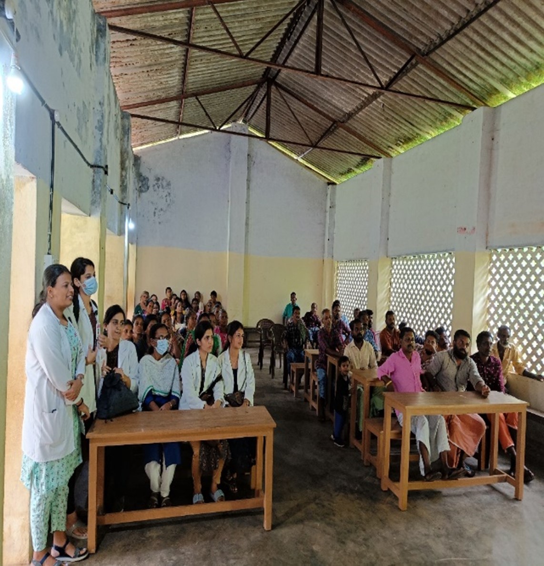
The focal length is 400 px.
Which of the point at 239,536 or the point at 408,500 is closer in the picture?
the point at 239,536

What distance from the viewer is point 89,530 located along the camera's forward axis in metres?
2.49

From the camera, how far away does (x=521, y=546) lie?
2.70 m

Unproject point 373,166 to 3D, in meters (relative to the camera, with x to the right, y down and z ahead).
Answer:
(2.13, -2.45, 8.34)

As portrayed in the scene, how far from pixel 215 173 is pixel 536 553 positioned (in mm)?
9273

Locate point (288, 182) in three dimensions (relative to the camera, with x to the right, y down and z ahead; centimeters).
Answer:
(45, -264, 1049)

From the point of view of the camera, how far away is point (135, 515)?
266 cm

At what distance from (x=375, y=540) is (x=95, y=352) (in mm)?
2287

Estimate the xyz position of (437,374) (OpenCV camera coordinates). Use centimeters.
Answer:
(165, 91, 398)

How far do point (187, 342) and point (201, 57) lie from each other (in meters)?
4.40

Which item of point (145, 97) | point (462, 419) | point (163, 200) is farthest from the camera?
point (163, 200)

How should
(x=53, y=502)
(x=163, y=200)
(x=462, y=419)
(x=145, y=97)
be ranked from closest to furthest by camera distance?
(x=53, y=502)
(x=462, y=419)
(x=145, y=97)
(x=163, y=200)

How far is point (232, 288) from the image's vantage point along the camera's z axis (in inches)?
393

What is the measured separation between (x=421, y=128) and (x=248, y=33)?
10.3 ft

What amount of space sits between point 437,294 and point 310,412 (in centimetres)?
292

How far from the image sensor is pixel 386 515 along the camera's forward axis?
3.01m

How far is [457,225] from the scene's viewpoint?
5746 mm

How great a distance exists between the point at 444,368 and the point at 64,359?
335 cm

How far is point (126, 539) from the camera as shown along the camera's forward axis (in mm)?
2617

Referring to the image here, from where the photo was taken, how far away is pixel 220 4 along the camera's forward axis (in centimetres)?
482

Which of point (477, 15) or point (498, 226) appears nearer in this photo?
point (477, 15)

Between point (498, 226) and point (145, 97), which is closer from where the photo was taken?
point (498, 226)

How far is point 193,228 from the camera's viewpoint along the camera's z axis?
32.8 feet
